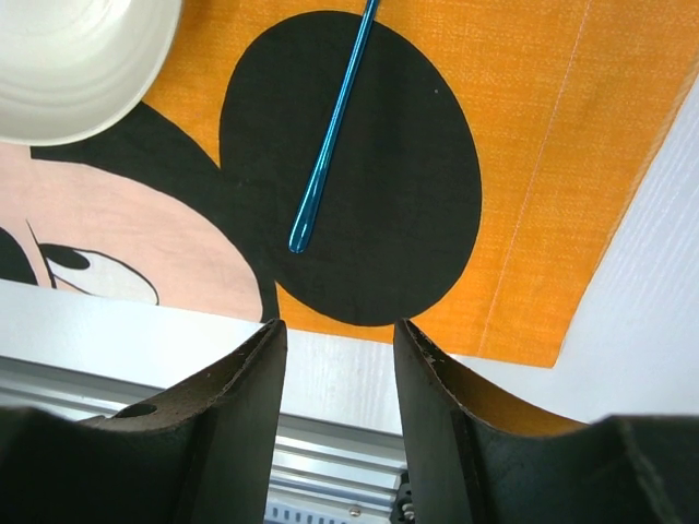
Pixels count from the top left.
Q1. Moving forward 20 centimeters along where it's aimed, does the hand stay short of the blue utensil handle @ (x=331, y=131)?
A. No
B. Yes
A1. A

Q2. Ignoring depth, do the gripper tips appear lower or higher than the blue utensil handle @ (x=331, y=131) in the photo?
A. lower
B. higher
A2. A

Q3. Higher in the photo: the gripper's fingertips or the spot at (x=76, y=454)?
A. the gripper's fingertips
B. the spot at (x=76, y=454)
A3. A

